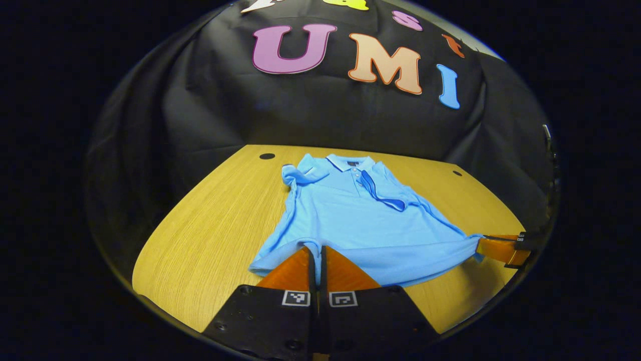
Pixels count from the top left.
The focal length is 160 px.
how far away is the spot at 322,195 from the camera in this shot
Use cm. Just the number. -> 33.4
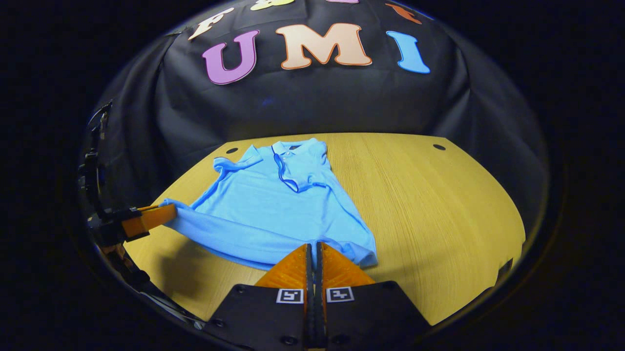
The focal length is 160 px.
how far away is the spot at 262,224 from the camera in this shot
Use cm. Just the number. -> 25.3
